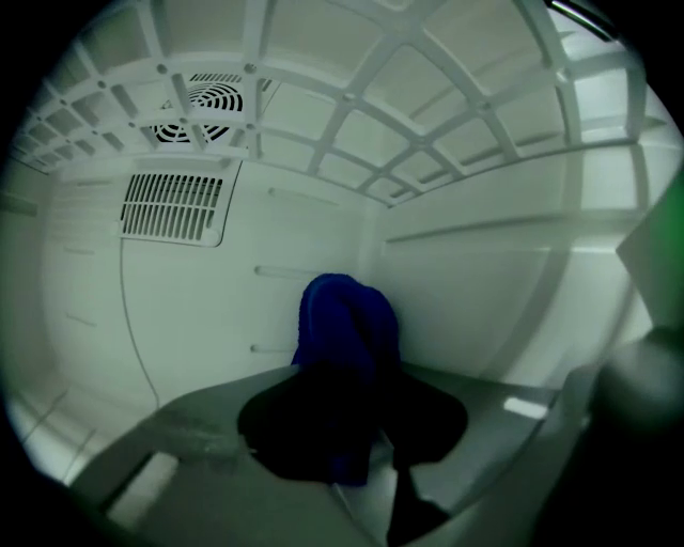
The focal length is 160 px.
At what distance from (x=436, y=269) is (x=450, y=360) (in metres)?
0.051

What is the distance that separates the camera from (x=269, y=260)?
10.9 cm

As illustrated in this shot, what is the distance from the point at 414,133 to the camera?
0.052 metres

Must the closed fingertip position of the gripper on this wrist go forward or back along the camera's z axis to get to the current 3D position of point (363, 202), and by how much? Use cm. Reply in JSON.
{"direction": "forward", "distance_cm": 2.4}

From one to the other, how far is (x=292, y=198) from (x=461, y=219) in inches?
4.45

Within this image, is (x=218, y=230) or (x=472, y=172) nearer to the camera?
(x=472, y=172)

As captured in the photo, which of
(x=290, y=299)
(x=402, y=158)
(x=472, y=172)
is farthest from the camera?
(x=290, y=299)

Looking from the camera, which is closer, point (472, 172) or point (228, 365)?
point (472, 172)

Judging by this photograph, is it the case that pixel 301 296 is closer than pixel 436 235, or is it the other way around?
pixel 436 235

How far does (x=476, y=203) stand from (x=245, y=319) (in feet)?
0.518

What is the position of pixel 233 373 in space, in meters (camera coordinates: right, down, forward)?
(-0.088, 0.073, 0.098)

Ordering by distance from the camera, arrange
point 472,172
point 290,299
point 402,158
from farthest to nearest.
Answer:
point 290,299 > point 402,158 > point 472,172

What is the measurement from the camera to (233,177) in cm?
9.3

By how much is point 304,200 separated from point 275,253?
47mm

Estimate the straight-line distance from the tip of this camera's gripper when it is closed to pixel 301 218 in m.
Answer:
0.108

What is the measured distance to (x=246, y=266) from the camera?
0.336 feet

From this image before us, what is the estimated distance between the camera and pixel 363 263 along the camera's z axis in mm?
136

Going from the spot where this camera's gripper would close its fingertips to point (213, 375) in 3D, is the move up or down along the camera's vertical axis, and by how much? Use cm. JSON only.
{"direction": "down", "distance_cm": 2.2}

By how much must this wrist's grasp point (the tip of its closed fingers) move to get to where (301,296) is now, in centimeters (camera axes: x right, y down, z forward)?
(-4.2, -4.0, 0.9)

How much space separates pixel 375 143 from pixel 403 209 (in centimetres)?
8.4

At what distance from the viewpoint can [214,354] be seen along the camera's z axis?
93mm

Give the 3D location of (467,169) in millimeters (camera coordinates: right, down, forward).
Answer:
(64, -58, 65)

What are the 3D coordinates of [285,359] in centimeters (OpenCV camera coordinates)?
(-4.8, 6.4, 11.5)

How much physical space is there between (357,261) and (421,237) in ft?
0.181

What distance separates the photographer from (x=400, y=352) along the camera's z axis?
110 millimetres

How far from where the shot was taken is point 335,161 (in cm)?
11.4

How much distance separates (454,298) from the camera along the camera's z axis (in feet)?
0.278
